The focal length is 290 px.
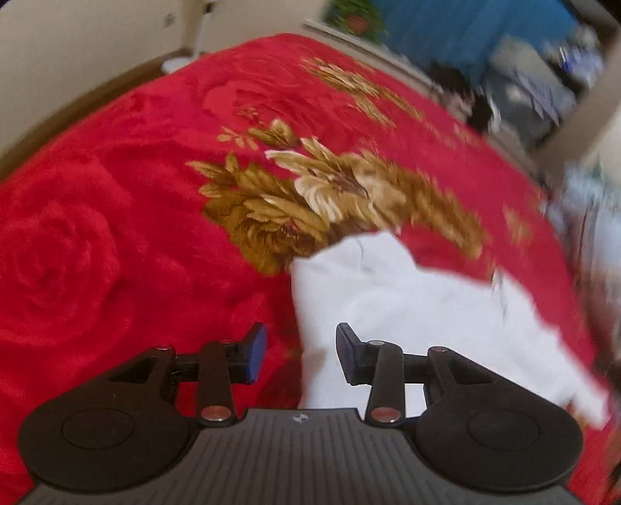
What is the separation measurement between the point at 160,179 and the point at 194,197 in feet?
0.136

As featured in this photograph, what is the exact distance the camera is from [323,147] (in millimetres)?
412

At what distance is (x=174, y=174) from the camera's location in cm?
25.9

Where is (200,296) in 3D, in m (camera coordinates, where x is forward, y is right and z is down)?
(0.201, -0.075, 0.027)

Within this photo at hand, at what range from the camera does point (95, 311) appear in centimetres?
15.9

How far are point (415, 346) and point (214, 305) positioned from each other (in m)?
0.167

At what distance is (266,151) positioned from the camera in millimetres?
345

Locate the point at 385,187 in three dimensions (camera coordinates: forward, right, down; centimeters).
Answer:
(41.2, 12.4, -10.8)

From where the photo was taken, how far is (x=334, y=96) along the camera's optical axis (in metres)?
0.590

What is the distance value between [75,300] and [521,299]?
56.9 cm

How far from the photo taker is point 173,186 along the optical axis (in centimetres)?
25.1

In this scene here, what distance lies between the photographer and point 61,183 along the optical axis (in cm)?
19.9

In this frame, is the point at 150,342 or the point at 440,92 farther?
the point at 440,92

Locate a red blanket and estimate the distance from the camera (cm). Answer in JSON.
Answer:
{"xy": [116, 217], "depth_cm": 20.6}

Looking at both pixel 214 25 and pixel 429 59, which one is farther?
pixel 429 59

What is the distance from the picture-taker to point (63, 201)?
190 mm

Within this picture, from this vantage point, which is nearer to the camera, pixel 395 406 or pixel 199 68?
pixel 395 406

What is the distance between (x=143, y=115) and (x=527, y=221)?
3.499ft
